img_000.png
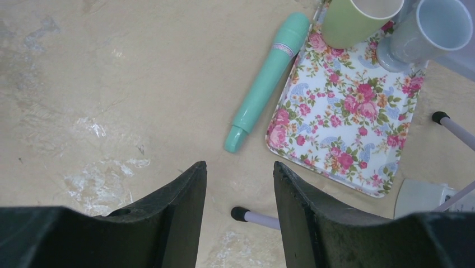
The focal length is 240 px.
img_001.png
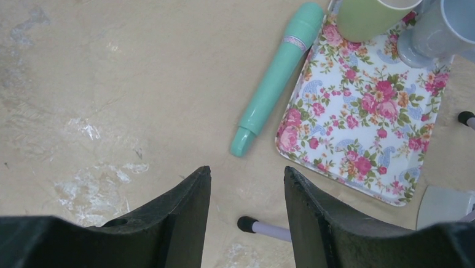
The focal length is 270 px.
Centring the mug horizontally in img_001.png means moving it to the left.
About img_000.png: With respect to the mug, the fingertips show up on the left side of the frame.
